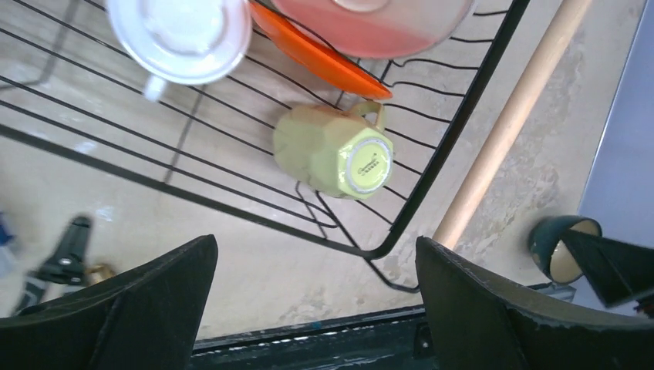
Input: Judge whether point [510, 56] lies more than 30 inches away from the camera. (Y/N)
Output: N
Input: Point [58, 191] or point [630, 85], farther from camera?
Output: point [630, 85]
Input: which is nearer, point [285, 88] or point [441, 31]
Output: point [441, 31]
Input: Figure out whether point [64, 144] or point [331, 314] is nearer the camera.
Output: point [64, 144]
